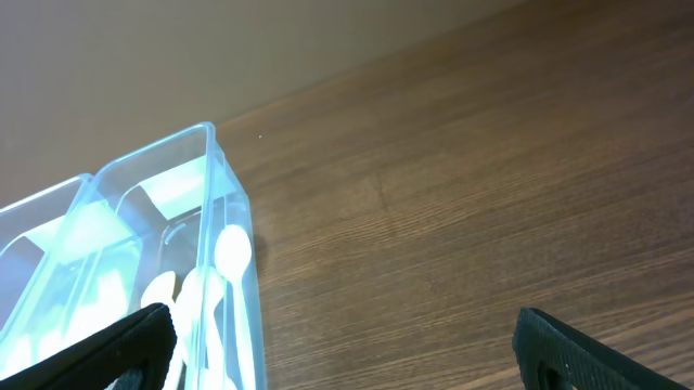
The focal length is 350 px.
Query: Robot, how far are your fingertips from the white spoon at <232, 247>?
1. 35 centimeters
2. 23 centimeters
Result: 2.
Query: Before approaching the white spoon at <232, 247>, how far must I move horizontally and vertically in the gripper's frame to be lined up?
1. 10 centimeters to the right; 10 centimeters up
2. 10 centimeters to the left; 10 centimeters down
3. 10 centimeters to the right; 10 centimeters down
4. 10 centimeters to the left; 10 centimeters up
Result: 2.
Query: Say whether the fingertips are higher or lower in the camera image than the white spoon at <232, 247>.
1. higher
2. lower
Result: 2.
